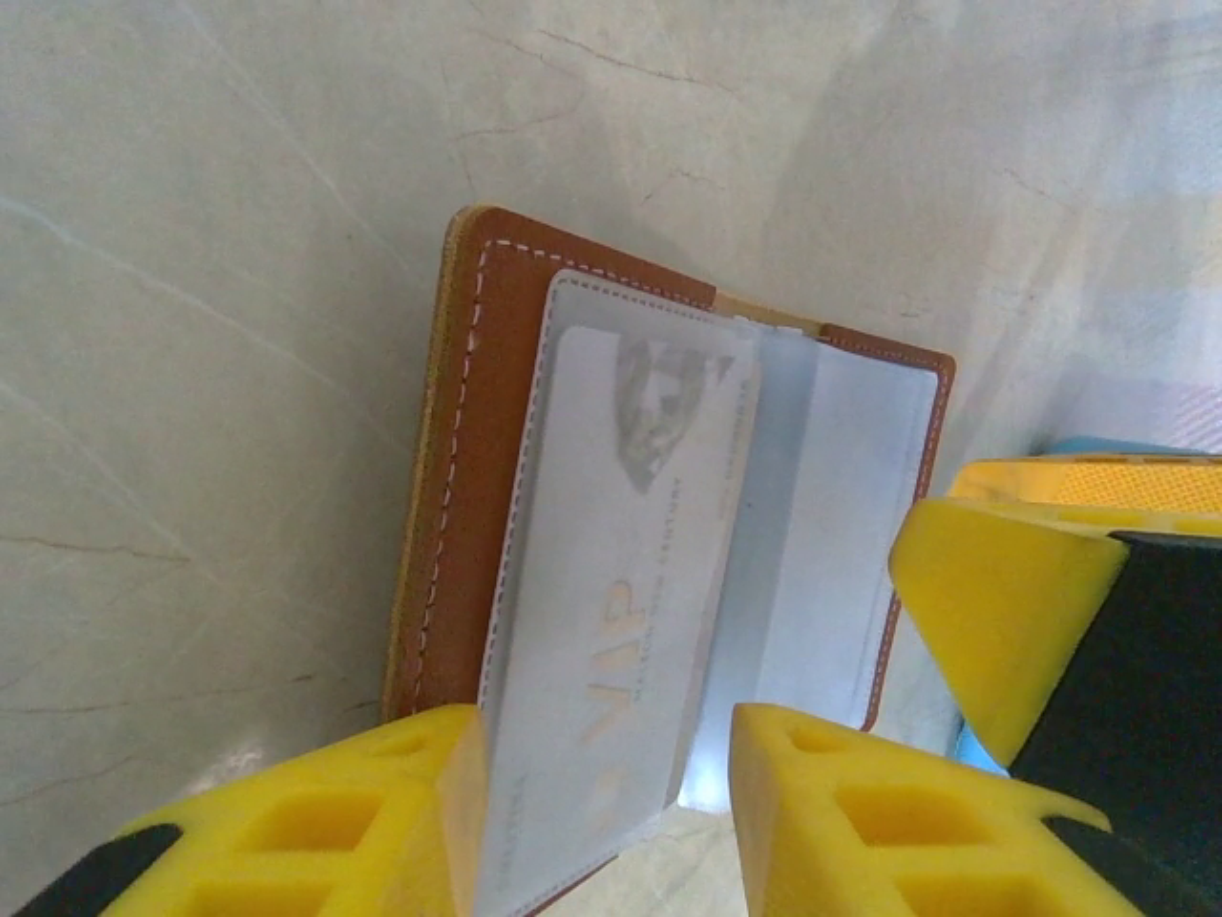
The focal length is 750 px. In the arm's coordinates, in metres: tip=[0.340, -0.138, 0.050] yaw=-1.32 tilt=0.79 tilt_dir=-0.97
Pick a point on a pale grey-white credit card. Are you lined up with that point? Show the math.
Pale grey-white credit card: pixel (642, 419)
Where the gripper would land, going straight down: (534, 702)
Offset right in the picture ≈ 0.021 m
Offset up in the picture ≈ 0.037 m
Picture right, in the arm's axes = (cos(yaw), sin(yaw)) = (cos(-1.32), sin(-1.32)) = (0.248, -0.969)
Picture up, in the arm's axes = (-sin(yaw), cos(yaw)) = (0.969, 0.248)
Move = offset right × picture right + offset up × picture up = 0.021 × (0.248, -0.969) + 0.037 × (0.969, 0.248) = (0.041, -0.011) m
Target = tip + move = (0.340, -0.138) + (0.041, -0.011) = (0.381, -0.149) m
Distance to move = √(0.041² + (-0.011)²) = 0.042 m
Lined up (within 0.02 m)? 0.042 ≥ 0.02, so no
